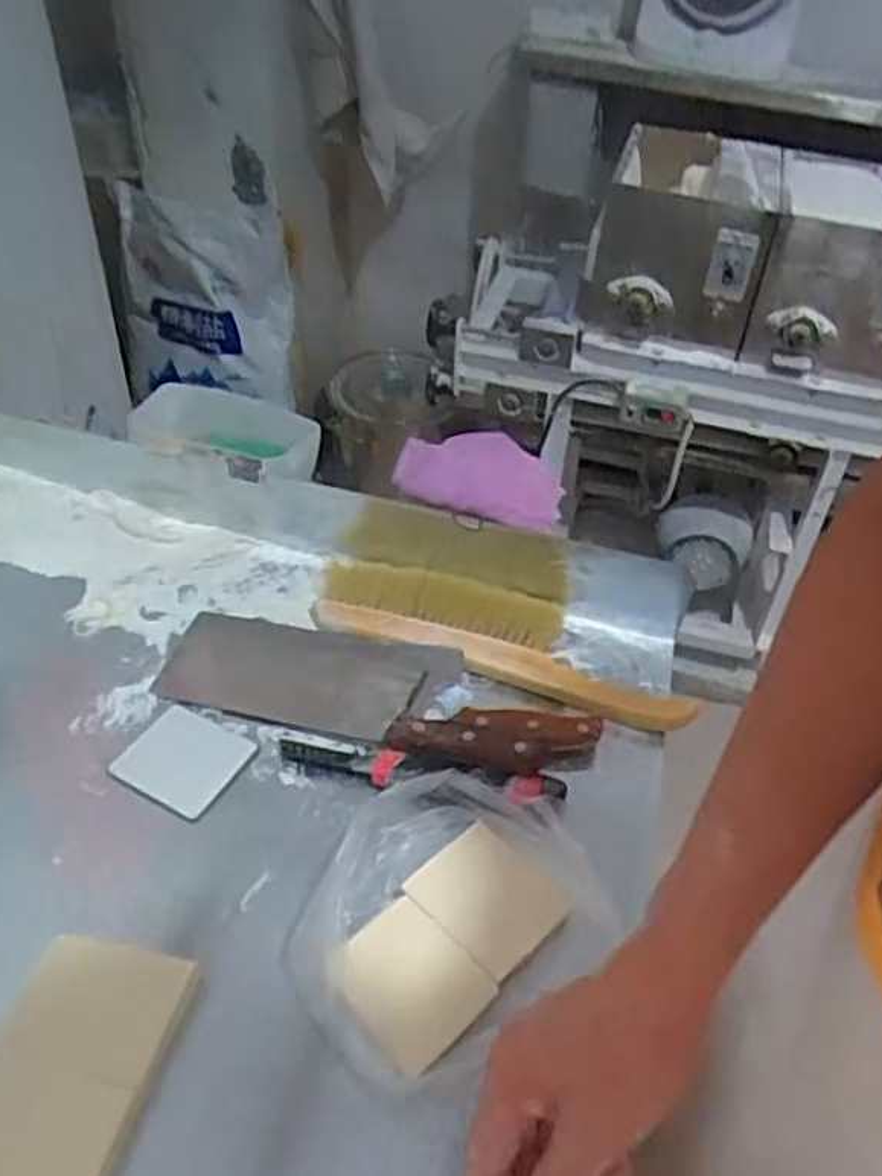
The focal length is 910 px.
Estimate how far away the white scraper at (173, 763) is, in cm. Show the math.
Edges: (139, 733), (227, 788)
True size ≈ 7.9 cm
Size in the image = √((227 - 139)² + (788 - 733)²) = 104 px
Depth = focal length · true size / size in the image = 910 · 7.9 / 104 = 69.1 cm
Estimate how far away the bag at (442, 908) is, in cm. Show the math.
Edges: (319, 1021), (557, 811)
True size ≈ 21.1 cm
Size in the image = √((557 - 319)² + (1021 - 811)²) = 317 px
Depth = focal length · true size / size in the image = 910 · 21.1 / 317 = 60.6 cm
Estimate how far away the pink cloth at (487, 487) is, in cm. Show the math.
Edges: (400, 452), (562, 494)
True size ≈ 15.4 cm
Size in the image = √((562 - 400)² + (494 - 452)²) = 167 px
Depth = focal length · true size / size in the image = 910 · 15.4 / 167 = 83.9 cm
